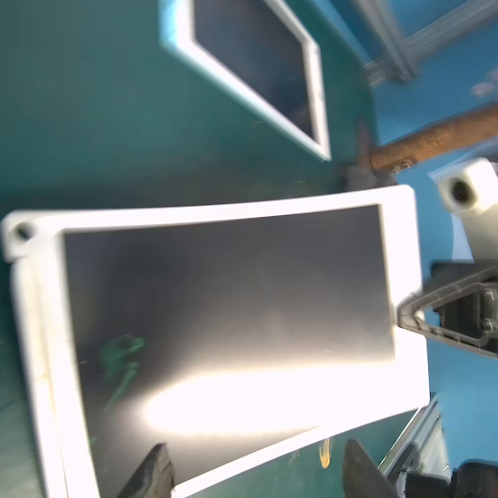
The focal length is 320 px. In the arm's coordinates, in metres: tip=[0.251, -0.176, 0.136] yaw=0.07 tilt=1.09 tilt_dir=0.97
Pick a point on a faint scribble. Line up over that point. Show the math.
Faint scribble: at (121, 368)
Going straight down, the gripper lands at: (87, 415)
Offset right in the picture ≈ 0.012 m
Offset up in the picture ≈ 0.022 m
Picture right, in the arm's axes = (cos(yaw), sin(yaw)) = (cos(0.07), sin(0.07)) = (0.998, 0.070)
Picture up, in the arm's axes = (-sin(yaw), cos(yaw)) = (-0.070, 0.998)
Move = offset right × picture right + offset up × picture up = 0.012 × (0.998, 0.070) + 0.022 × (-0.070, 0.998) = (0.010, 0.023) m
Target = tip + move = (0.251, -0.176) + (0.010, 0.023) = (0.261, -0.153) m
Distance to move = √(0.010² + 0.023²) = 0.025 m
Lined up already (within 0.02 m)? 0.025 ≥ 0.02, so no
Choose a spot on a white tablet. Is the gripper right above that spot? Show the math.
White tablet: at (211, 334)
Going straight down, the gripper lands at: (87, 415)
Offset right in the picture ≈ 0.053 m
Offset up in the picture ≈ 0.040 m
Picture right, in the arm's axes = (cos(yaw), sin(yaw)) = (cos(0.07), sin(0.07)) = (0.998, 0.070)
Picture up, in the arm's axes = (-sin(yaw), cos(yaw)) = (-0.070, 0.998)
Move = offset right × picture right + offset up × picture up = 0.053 × (0.998, 0.070) + 0.040 × (-0.070, 0.998) = (0.050, 0.044) m
Target = tip + move = (0.251, -0.176) + (0.050, 0.044) = (0.301, -0.132) m
Distance to move = √(0.050² + 0.044²) = 0.067 m
Lined up (within 0.02 m)? 0.067 ≥ 0.02, so no
